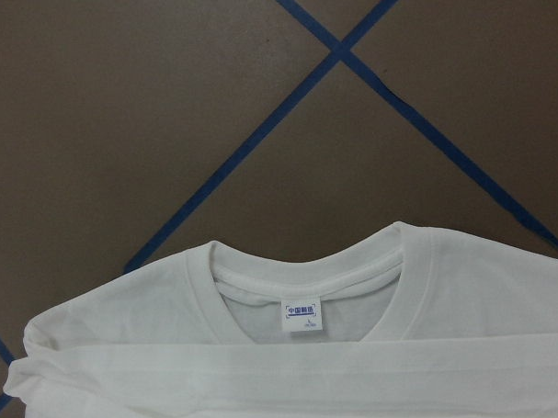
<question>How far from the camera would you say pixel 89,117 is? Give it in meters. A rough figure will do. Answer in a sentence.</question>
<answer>The range from the camera to pixel 89,117 is 0.38m.</answer>
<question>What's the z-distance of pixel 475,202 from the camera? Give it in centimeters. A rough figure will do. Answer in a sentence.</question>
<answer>Pixel 475,202 sits 31cm from the camera.</answer>
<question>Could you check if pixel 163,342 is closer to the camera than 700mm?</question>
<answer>yes</answer>
